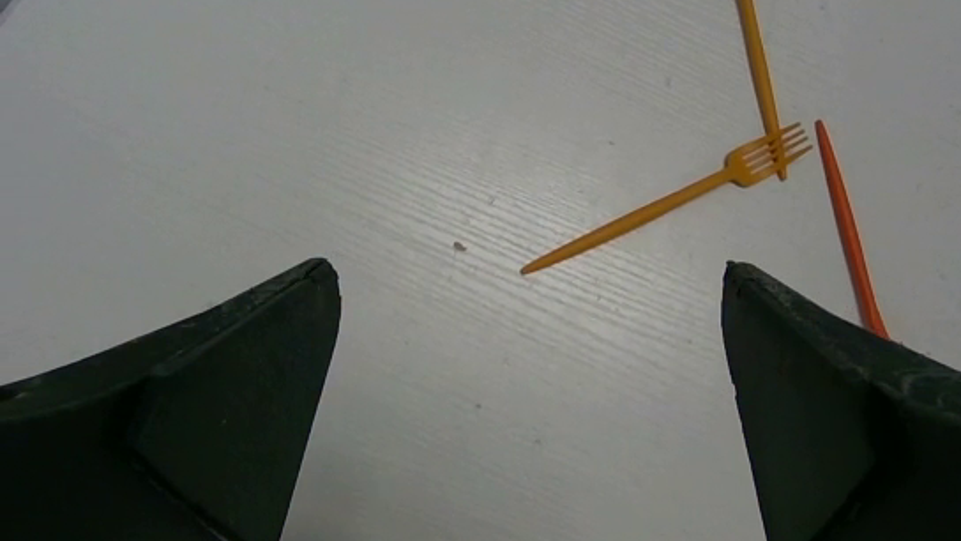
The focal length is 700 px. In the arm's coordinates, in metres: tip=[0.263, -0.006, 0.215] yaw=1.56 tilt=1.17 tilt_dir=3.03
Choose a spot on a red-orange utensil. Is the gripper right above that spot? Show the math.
Red-orange utensil: pixel (850, 237)
Going straight down, the gripper lands at: (448, 344)
Gap right in the picture ≈ 0.224 m
Gap up in the picture ≈ 0.061 m
Picture right, in the arm's axes = (cos(yaw), sin(yaw)) = (cos(1.56), sin(1.56)) = (0.011, 1.000)
Picture up, in the arm's axes = (-sin(yaw), cos(yaw)) = (-1.000, 0.011)
Move = gap right * picture right + gap up * picture up = 0.224 * (0.011, 1.000) + 0.061 * (-1.000, 0.011) = (-0.059, 0.225) m
New position = tip + move = (0.263, -0.006) + (-0.059, 0.225) = (0.204, 0.219) m
Length of the move = sqrt((-0.059)^2 + 0.225^2) = 0.233 m
Lined up (within 0.02 m)? 0.233 >= 0.02, so no
